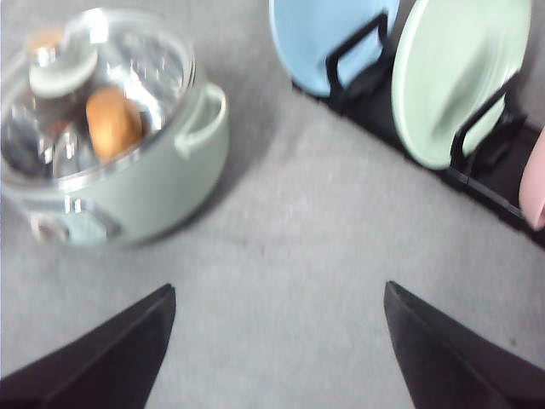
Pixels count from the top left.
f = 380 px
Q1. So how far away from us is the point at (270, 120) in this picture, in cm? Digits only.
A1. 52.2

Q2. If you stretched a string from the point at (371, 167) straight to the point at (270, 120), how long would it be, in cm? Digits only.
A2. 15.5

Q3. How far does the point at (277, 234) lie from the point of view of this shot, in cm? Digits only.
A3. 43.2

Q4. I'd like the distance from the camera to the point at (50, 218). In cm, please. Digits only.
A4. 37.0

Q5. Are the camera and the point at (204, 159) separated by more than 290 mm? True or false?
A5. True

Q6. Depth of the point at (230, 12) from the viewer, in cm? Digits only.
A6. 66.0

